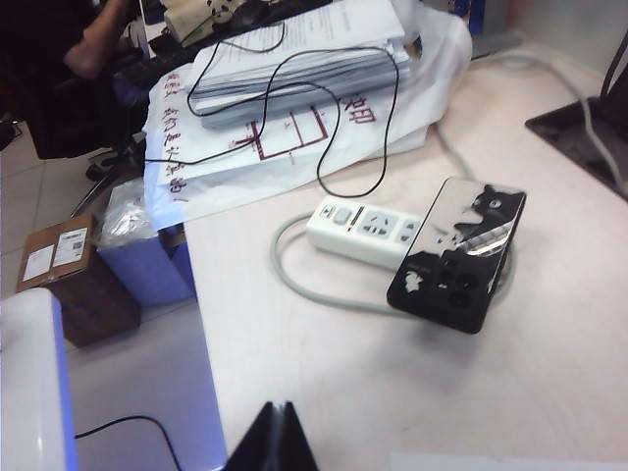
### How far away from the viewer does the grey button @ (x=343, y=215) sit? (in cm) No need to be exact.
47 centimetres.

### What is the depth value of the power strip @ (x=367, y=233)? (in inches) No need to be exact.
18 inches.

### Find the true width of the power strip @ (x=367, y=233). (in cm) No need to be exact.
6 centimetres.

